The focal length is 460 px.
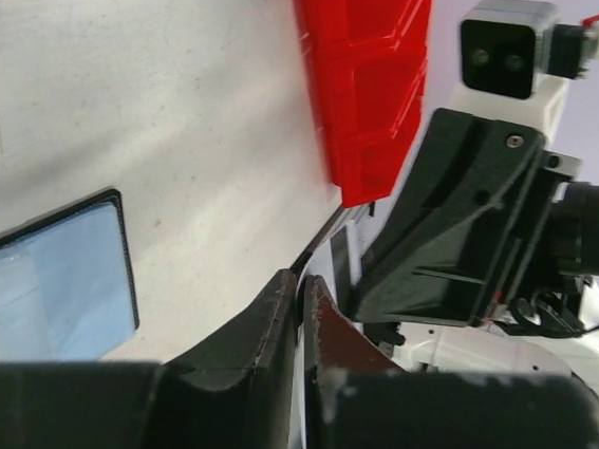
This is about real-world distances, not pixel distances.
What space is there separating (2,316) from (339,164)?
0.407 metres

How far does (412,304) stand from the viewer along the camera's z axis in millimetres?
205

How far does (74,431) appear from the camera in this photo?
3.0 cm

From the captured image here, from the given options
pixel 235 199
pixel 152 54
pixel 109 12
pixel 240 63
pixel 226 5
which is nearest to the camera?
pixel 109 12

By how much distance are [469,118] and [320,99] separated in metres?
0.292

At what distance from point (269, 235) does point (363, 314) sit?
0.322 meters

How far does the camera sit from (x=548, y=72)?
225 millimetres

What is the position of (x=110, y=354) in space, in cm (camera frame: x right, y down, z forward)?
(-12.8, 8.8, 31.1)

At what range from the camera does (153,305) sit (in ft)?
1.115

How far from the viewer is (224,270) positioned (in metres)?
0.425

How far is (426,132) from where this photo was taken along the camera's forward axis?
232mm

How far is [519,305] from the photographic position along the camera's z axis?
1.023 ft

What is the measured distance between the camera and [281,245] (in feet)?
1.749

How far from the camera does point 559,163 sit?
0.706 ft

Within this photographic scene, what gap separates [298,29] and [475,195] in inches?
11.18

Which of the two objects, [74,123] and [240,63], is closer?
[74,123]

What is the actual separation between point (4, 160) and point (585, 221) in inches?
11.95

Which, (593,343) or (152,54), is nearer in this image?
(152,54)

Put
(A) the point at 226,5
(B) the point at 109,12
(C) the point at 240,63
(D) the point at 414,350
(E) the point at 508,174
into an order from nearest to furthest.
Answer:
1. (E) the point at 508,174
2. (B) the point at 109,12
3. (A) the point at 226,5
4. (C) the point at 240,63
5. (D) the point at 414,350

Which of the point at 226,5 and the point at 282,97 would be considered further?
the point at 282,97

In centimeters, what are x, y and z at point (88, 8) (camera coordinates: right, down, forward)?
(-10.1, -10.4, 22.3)

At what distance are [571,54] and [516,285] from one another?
116 millimetres

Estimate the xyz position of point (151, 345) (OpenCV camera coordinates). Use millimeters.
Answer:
(-112, 93, 351)
